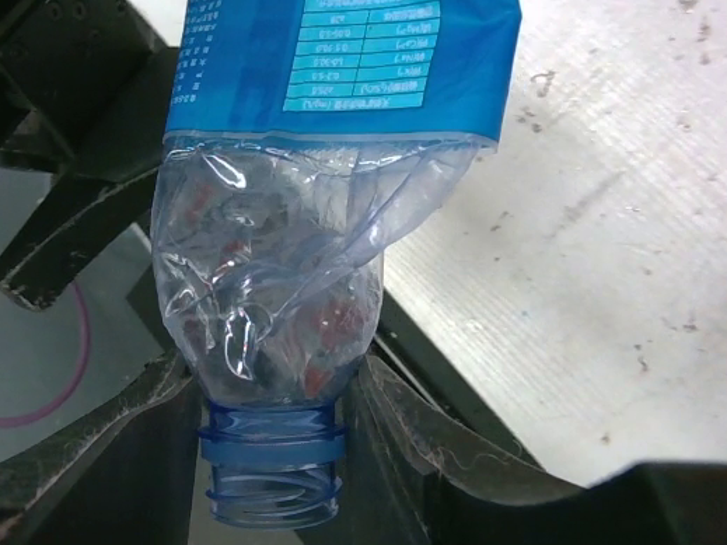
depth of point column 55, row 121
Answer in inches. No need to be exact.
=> From the lens, point column 55, row 121 is about 7 inches away.
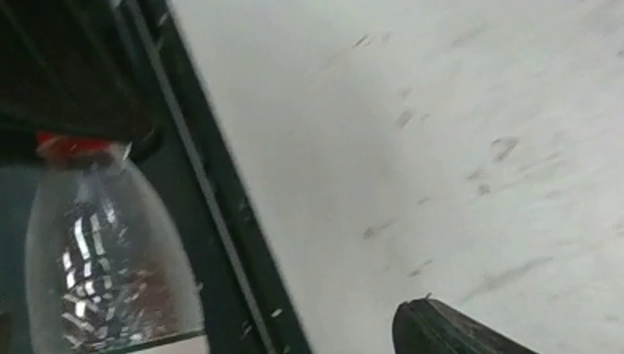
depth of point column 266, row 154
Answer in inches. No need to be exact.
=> From the lens, point column 266, row 154 is about 18 inches away.
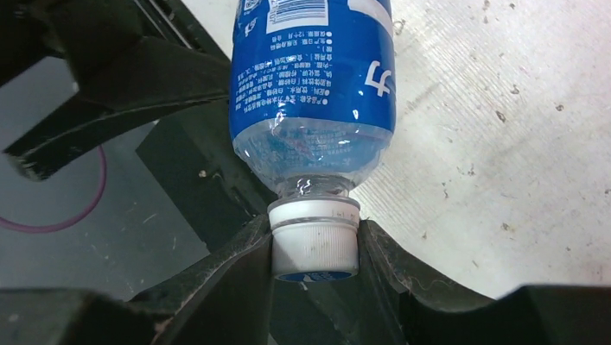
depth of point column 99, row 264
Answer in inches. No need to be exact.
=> From the lens, point column 99, row 264 is about 20 inches away.
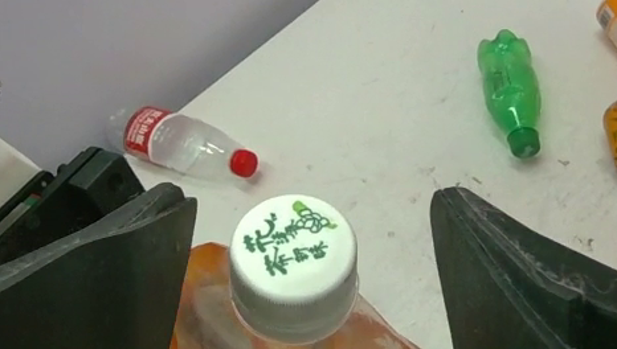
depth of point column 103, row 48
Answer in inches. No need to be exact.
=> From the lens, point column 103, row 48 is about 29 inches away.
